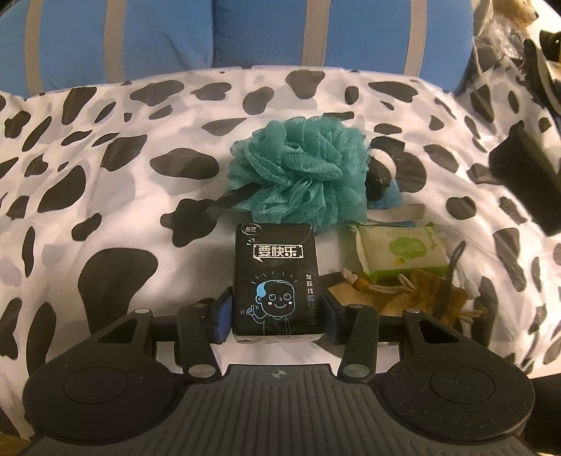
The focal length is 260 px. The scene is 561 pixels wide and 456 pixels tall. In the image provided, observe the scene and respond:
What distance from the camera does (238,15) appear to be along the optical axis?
35.4 centimetres

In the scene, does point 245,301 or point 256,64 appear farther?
point 256,64

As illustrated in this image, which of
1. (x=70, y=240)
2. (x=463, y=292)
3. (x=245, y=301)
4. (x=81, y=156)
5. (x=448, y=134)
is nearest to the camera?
(x=245, y=301)

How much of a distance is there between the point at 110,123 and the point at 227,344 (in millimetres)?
410

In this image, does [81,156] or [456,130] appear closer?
[81,156]

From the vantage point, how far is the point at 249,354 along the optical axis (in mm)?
182

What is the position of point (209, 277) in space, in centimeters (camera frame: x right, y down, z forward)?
(-5.7, 3.7, 21.1)

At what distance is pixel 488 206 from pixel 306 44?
419 millimetres

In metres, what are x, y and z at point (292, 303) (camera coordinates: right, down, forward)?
(0.007, 0.035, 0.130)

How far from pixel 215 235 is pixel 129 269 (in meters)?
0.086

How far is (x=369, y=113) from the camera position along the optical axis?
39.4cm

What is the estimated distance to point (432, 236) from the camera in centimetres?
23.4

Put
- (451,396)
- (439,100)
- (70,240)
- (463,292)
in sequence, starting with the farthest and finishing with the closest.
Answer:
1. (439,100)
2. (70,240)
3. (463,292)
4. (451,396)

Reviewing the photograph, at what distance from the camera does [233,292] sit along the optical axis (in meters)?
0.132

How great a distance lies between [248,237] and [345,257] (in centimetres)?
12.1

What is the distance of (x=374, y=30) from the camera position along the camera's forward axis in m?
0.371

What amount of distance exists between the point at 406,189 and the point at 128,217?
32.1 cm

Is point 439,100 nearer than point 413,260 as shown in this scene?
No

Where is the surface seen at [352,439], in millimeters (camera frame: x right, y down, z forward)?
(15, 41, 39)

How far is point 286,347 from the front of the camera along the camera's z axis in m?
0.187

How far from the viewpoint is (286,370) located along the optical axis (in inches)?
2.44

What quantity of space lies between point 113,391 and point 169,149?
0.303 meters

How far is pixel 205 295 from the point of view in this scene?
0.200m
